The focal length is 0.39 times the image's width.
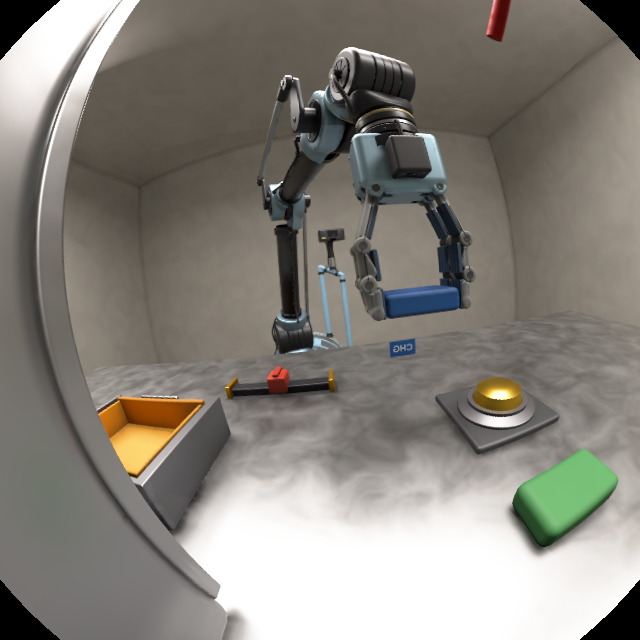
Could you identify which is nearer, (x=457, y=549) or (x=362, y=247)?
(x=457, y=549)

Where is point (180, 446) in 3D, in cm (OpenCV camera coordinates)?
(-12.2, 11.0, 17.3)

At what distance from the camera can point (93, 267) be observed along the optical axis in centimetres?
225.8

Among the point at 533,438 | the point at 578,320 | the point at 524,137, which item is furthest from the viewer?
the point at 524,137

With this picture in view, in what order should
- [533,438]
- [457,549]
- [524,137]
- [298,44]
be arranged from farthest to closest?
[524,137] > [298,44] > [533,438] > [457,549]

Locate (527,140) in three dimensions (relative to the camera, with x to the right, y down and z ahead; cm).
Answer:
(282.8, -244.6, 187.9)

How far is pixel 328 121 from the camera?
23.9cm

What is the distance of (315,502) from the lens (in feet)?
0.538

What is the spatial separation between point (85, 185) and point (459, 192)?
530.2 centimetres

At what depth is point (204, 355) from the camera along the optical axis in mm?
3512

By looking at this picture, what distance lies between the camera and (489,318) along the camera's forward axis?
10.559ft

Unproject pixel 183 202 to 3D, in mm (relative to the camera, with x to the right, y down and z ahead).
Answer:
(-2093, -1801, 3114)

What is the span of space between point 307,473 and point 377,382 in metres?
0.210

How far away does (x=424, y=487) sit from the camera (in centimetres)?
15.9

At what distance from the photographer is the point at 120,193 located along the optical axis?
8.649ft

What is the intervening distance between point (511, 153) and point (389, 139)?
422.6 centimetres

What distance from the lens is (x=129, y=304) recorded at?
2986mm

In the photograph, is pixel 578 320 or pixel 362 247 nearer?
pixel 362 247

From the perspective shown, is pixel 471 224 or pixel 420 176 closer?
pixel 420 176

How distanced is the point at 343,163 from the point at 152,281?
11.220 ft

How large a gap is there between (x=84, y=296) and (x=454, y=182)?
5.286 metres

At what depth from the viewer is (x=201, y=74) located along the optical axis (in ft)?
4.288

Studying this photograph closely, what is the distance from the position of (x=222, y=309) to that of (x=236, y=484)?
346.1 centimetres
